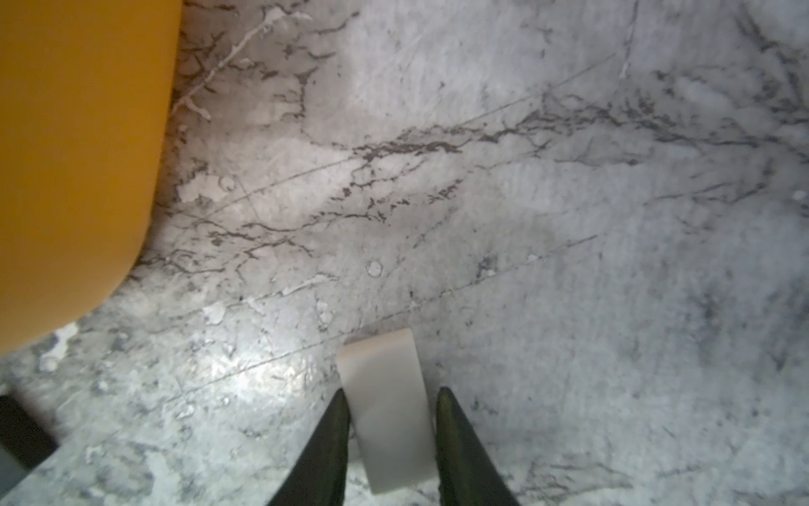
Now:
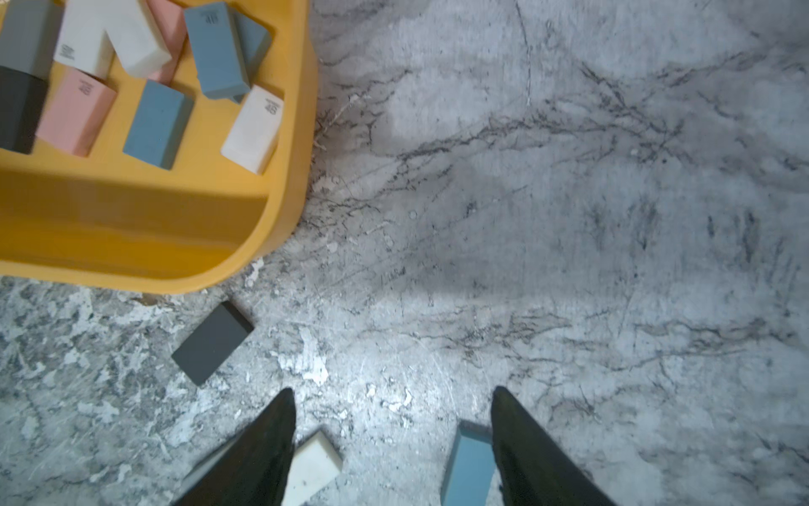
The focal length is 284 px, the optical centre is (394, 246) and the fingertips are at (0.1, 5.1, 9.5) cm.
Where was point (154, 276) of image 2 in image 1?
out of view
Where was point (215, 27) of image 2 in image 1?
out of view
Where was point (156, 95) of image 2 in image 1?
out of view
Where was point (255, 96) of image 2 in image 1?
out of view
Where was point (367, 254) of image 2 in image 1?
[281, 332]
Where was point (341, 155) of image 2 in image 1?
[240, 133]
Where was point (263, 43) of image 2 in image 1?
out of view
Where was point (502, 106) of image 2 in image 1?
[571, 73]
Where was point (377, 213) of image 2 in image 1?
[306, 258]
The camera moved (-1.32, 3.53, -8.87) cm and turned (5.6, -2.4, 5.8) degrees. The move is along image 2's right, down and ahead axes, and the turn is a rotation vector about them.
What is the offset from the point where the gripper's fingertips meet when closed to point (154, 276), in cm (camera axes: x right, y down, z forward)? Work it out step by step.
Same point in image 1: out of view, so can't triangulate
Depth by eye ≈ 11.8 cm
Right of the camera = (x - centre x) · depth / focal length = (154 - 394) · 11.8 / 284 = -10.0 cm
Down from the camera = (y - centre y) · depth / focal length = (276 - 246) · 11.8 / 284 = 1.2 cm
Offset = (right, down, depth) - fingertips = (-10.0, 1.2, 11.8) - (0.1, 5.1, 9.5) = (-10.1, -3.9, 2.3) cm
Between the fingers? no
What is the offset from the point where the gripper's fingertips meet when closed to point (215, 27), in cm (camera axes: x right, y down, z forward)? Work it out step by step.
Same point in image 1: out of view, so can't triangulate
Depth by eye ≈ 16.0 cm
Right of the camera ≈ -10.2 cm
Down from the camera ≈ -11.5 cm
Offset = (right, down, depth) - fingertips = (-10.2, -11.5, 16.0) - (0.1, 5.1, 9.5) = (-10.3, -16.6, 6.5) cm
Between the fingers? no
